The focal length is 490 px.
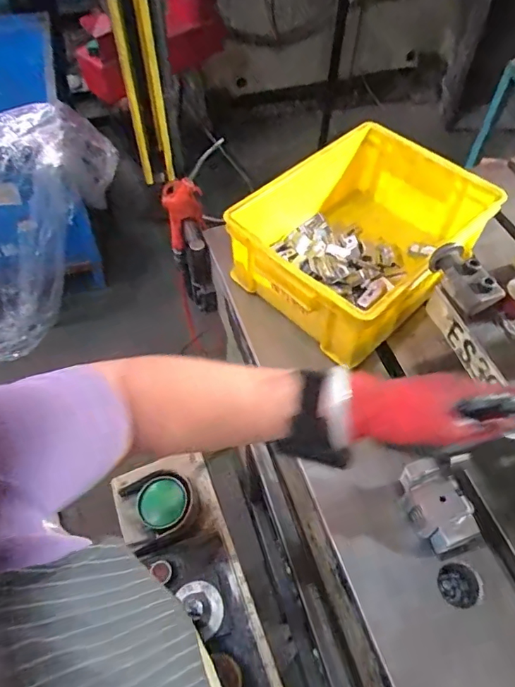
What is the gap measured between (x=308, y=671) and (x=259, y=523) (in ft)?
1.195

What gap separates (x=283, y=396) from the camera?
0.386 m

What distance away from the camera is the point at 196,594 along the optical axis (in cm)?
62.6

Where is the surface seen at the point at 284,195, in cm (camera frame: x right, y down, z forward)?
(4.1, -22.4, 73.9)

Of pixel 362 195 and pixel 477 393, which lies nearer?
pixel 477 393

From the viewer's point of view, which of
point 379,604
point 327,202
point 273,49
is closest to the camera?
point 379,604

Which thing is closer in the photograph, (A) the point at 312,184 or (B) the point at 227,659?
(B) the point at 227,659

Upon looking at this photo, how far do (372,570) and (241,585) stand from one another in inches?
7.04

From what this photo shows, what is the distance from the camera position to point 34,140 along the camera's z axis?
150.8cm

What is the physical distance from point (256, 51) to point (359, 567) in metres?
2.646

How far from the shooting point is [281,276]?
63.9 cm

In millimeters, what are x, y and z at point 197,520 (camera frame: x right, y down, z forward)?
(-84, 249, 684)

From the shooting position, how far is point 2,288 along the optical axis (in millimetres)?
1853

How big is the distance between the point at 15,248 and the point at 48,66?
3.123 feet

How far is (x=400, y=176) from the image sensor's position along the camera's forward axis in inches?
32.44

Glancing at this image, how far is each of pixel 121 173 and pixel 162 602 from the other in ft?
6.416

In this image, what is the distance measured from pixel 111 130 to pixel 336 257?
234.4cm

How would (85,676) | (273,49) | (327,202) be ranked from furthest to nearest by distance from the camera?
(273,49) → (327,202) → (85,676)

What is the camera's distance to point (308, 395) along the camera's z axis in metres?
0.380

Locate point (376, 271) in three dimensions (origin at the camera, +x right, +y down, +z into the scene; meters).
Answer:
(0.183, -0.110, 0.747)

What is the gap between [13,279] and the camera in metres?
2.045

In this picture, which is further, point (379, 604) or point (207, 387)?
point (379, 604)

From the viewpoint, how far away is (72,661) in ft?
0.819
